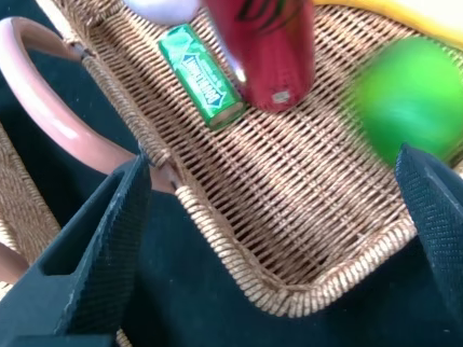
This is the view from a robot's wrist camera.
From the camera's viewpoint, the farther of the green gum pack and the red can is the green gum pack.
The span of the green gum pack from edge to edge is 3 cm.
